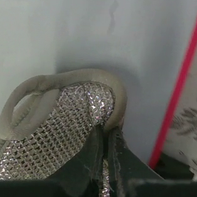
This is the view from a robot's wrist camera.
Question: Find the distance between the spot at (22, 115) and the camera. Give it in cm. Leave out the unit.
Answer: 15

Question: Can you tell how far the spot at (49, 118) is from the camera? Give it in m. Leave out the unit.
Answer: 0.15

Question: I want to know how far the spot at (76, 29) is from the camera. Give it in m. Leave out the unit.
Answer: 0.20

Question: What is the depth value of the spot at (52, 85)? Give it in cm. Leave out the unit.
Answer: 16

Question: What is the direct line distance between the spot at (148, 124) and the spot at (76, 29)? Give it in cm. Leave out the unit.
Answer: 9

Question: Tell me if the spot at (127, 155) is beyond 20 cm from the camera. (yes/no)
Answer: No.

